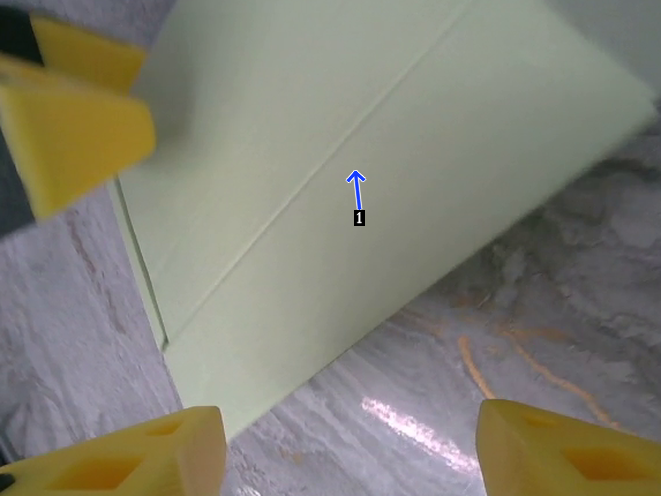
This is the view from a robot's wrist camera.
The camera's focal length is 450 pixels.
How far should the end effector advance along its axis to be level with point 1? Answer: Around 3.6 cm forward.
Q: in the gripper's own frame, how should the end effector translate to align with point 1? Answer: Move the gripper 0.2 cm right and 4.3 cm up.
